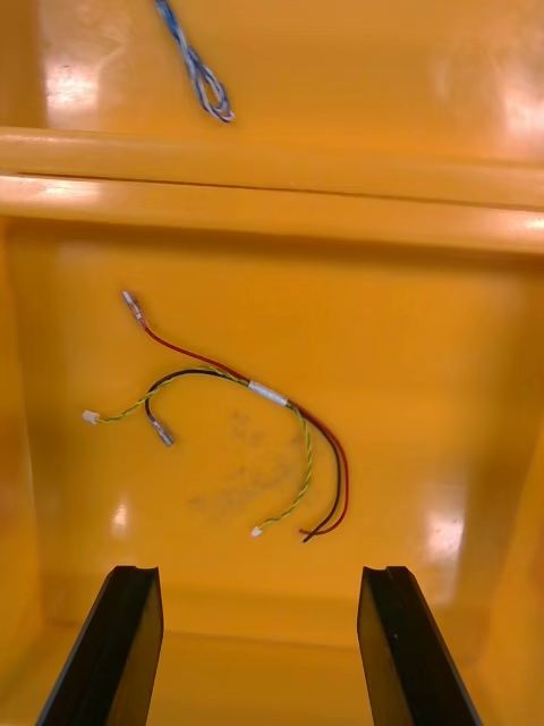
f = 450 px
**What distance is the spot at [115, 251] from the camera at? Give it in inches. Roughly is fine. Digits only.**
9

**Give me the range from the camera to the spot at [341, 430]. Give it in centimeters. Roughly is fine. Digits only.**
26

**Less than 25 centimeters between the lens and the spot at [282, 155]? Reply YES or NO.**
YES

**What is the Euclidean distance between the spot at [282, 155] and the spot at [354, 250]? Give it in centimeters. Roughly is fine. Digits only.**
8

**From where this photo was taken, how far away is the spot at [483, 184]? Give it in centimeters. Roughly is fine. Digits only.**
16

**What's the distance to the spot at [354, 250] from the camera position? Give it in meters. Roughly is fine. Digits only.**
0.23

